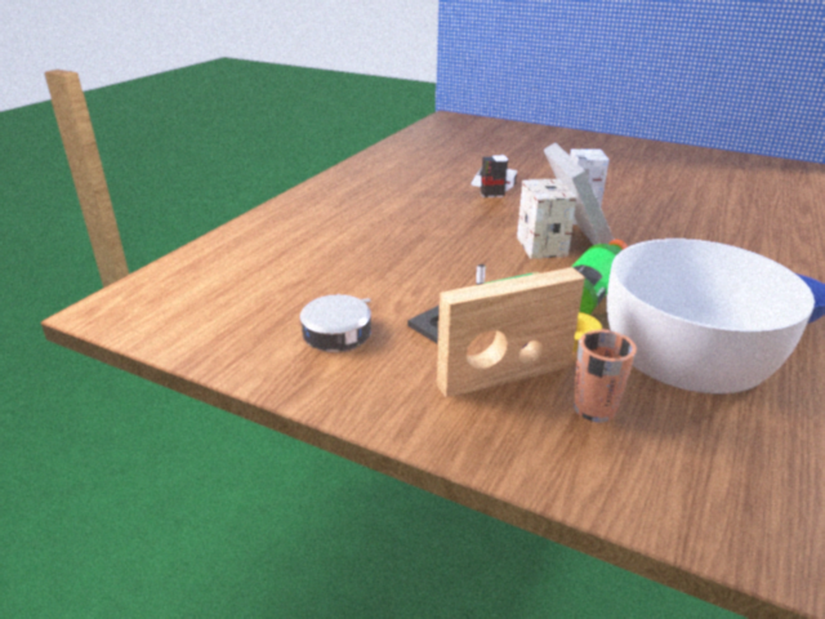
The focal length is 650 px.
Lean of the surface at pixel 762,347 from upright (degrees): 2
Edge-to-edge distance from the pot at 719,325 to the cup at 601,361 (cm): 5.0
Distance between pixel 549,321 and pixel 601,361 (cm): 9.2
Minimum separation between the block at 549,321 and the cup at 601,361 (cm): 4.5
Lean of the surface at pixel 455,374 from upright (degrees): 0
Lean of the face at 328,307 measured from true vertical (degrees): 90
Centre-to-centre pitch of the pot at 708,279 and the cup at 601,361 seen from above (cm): 18.3
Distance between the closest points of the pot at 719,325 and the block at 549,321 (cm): 5.4
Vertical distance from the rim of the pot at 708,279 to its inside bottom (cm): 8.9
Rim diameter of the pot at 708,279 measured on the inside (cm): 20.7
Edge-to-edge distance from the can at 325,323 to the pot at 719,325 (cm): 28.4
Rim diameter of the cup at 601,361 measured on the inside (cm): 4.7
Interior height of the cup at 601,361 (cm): 7.5
